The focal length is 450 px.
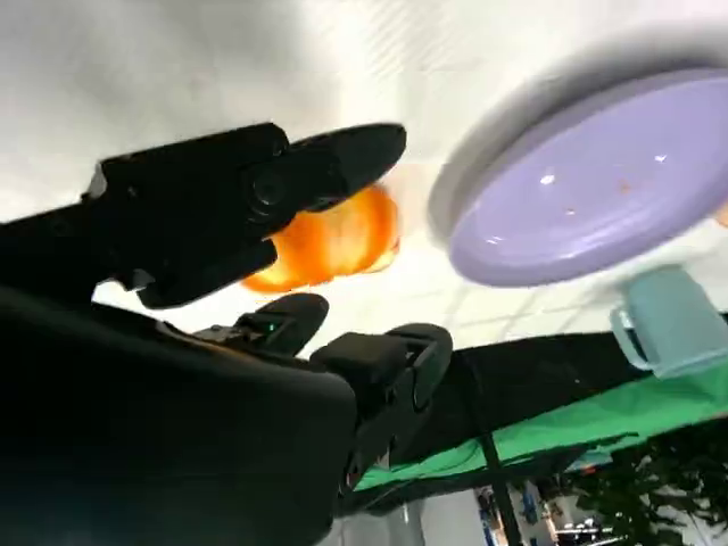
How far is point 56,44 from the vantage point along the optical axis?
0.155 meters

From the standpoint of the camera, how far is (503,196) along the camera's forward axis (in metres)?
0.284

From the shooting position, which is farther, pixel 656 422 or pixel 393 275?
pixel 656 422

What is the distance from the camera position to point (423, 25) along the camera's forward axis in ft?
0.570

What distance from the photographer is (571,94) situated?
0.729 ft

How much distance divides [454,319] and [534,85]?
299mm

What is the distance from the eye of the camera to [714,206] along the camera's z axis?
301mm

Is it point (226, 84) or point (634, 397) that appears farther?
point (634, 397)

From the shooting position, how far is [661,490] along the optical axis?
383.7 centimetres

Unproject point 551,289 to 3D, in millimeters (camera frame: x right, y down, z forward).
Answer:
(191, 13, 454)

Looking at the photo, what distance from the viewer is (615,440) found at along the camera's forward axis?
3.578ft

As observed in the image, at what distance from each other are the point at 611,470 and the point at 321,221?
4809 millimetres

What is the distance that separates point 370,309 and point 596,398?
71.2 centimetres

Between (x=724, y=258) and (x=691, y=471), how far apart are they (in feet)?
14.376

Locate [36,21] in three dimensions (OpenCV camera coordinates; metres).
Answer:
(-0.109, -0.085, 0.147)

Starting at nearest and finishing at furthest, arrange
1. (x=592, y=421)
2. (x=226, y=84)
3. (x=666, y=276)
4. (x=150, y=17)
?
(x=150, y=17)
(x=226, y=84)
(x=666, y=276)
(x=592, y=421)

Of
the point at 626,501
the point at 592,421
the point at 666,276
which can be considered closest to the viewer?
the point at 666,276

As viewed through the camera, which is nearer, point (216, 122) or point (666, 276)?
point (216, 122)

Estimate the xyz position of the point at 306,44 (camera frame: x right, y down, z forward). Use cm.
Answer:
(-2.2, -9.0, 17.2)

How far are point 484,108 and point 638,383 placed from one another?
3.019ft

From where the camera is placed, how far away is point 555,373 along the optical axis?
3.034ft

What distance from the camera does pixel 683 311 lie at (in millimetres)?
425

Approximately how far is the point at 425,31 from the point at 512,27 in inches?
1.47
